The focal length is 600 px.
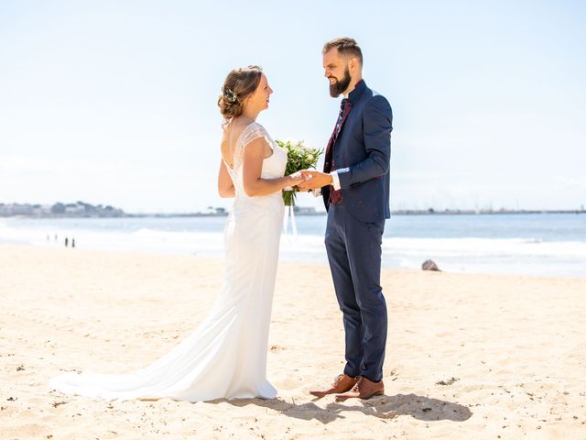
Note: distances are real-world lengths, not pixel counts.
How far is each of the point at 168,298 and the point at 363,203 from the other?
7046mm

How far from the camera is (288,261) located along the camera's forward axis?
20312 millimetres

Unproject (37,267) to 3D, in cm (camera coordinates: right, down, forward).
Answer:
(-678, 125, 1594)

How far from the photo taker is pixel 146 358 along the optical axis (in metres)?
5.86

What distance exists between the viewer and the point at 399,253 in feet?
84.7

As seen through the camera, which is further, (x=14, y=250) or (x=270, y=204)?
(x=14, y=250)

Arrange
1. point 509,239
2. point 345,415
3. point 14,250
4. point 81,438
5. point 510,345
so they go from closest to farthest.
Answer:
point 81,438
point 345,415
point 510,345
point 14,250
point 509,239

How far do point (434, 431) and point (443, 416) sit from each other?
0.32 meters

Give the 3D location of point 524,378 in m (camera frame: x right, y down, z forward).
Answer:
(1.88, 1.28, 4.86)

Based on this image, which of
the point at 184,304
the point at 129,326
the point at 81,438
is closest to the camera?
the point at 81,438

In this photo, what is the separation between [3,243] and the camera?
3319 cm

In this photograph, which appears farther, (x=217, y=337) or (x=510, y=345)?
(x=510, y=345)

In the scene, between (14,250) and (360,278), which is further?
(14,250)

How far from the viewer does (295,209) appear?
539 cm

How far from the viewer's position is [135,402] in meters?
4.00

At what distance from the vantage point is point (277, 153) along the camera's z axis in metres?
4.34

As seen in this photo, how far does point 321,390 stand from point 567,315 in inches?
196

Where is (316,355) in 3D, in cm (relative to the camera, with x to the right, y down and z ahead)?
(24, 137, 609)

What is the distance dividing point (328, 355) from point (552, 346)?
7.62 feet

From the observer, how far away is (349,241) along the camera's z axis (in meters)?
4.24

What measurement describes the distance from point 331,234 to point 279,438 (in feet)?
5.27

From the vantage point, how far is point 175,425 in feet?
11.6

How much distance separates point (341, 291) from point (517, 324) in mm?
4171
